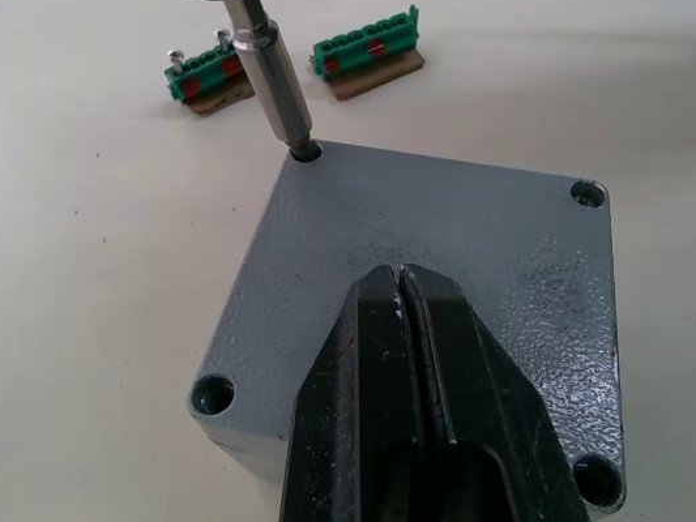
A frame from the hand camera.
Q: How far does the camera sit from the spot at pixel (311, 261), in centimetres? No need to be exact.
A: 11 cm.
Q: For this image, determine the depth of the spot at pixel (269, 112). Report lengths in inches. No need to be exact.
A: 5 in.
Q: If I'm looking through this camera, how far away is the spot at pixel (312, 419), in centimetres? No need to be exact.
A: 6 cm.
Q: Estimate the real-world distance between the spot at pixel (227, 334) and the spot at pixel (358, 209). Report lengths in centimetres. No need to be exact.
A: 4 cm.
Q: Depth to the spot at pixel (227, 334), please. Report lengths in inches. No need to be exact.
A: 4 in.
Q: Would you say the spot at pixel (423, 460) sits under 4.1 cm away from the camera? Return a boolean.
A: False
